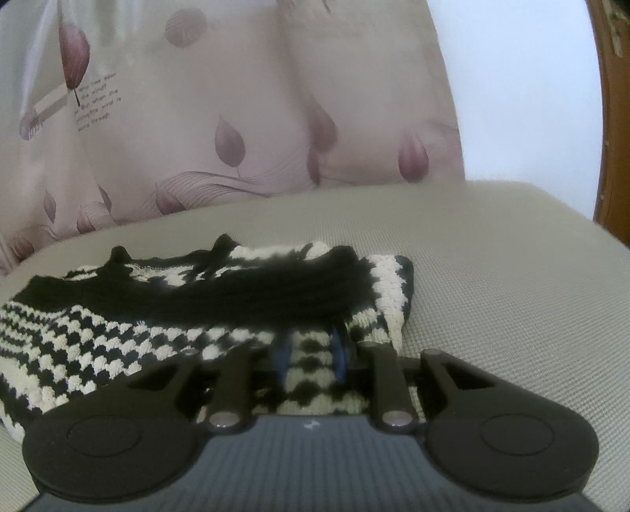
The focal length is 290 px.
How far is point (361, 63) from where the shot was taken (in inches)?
13.70

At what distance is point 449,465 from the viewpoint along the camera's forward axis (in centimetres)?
4.0

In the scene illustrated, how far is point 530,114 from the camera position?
1.239 feet

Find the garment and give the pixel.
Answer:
[117, 335]

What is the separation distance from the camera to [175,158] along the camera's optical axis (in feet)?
1.478

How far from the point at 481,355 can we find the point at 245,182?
1.439 feet

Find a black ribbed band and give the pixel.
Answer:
[256, 292]

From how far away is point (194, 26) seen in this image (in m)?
0.332

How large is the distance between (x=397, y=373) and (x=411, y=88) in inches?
17.31

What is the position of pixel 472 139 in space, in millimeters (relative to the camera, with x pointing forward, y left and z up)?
(421, -283, 209)

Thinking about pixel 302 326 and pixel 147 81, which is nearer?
pixel 302 326

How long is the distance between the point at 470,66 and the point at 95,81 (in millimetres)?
629

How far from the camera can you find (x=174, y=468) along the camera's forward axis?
40mm

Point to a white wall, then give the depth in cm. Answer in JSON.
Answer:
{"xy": [523, 99], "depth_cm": 36.5}

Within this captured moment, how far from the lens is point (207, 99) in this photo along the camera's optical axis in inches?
15.91

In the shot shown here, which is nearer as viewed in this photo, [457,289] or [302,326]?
[302,326]

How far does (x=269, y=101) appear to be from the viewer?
0.409 m

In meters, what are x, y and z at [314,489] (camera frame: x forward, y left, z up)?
(0.040, -0.001, -0.040)

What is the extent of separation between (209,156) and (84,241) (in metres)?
0.327
